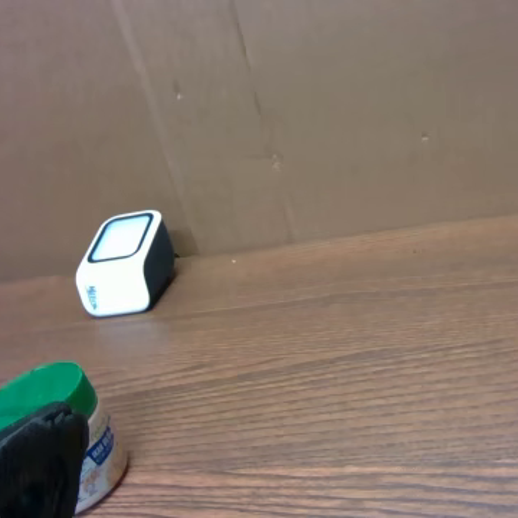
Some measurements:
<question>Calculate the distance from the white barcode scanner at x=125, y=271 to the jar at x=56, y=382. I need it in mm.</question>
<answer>247 mm.</answer>
